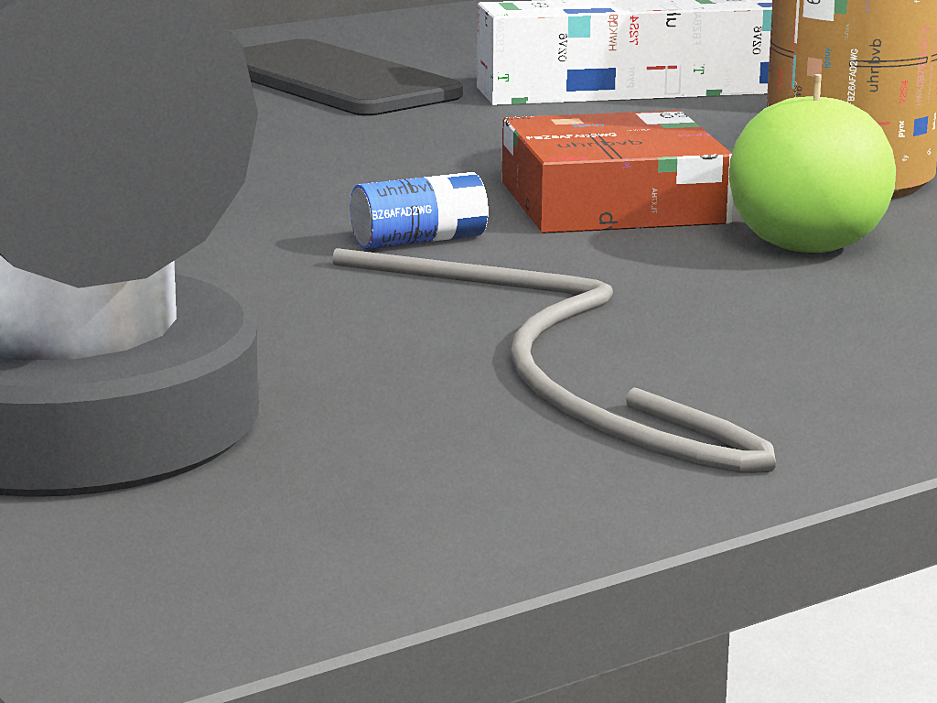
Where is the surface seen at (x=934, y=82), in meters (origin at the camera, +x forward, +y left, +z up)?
(0.954, -0.200, 0.115)

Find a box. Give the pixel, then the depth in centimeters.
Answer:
(621, 49), 112.1 centimeters

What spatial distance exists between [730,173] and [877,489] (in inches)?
9.64

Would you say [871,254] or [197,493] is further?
[871,254]

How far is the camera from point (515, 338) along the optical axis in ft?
2.543

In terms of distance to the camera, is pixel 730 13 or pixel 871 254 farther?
pixel 730 13

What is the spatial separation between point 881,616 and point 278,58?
4.512ft

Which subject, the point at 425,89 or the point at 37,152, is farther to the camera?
the point at 425,89

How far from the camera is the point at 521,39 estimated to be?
1.109m

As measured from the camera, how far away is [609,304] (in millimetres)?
829

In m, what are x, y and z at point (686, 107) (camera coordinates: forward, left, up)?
(1.119, -0.110, 0.122)

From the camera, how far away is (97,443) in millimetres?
652

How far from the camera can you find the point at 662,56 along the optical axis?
3.697ft

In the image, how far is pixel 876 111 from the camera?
0.943 meters

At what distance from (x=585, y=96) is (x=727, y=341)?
1.178ft

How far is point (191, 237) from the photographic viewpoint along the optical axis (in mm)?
657

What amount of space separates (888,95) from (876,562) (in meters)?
0.326

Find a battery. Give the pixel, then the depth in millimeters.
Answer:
(418, 210), 883 millimeters

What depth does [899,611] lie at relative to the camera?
2379 millimetres
